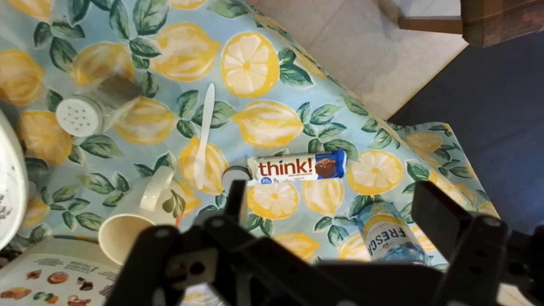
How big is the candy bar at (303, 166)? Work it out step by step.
Actual size ≈ 13.1 cm
Edges: (251, 171), (346, 162)
Size in the image = √((346 − 251)² + (171 − 162)²) = 95 px
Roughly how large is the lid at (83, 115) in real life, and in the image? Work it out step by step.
Actual size ≈ 4.3 cm
Edges: (57, 119), (101, 114)
Size in the image = √((101 − 57)² + (119 − 114)²) = 44 px
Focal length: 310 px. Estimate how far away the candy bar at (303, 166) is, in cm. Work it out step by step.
Distance from the camera = focal length × actual size / size in the image = 310 × 13.1 / 95 = 42.7 cm
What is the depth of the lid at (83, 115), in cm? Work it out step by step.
Distance from the camera = focal length × actual size / size in the image = 310 × 4.3 / 44 = 30.3 cm
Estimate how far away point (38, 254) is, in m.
0.442
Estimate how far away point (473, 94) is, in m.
1.207
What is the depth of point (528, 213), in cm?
144.5
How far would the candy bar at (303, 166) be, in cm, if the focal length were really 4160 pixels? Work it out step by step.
Distance from the camera = focal length × actual size / size in the image = 4160 × 13.1 / 95 = 573.6 cm
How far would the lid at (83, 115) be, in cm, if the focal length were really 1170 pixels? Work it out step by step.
Distance from the camera = focal length × actual size / size in the image = 1170 × 4.3 / 44 = 114.3 cm
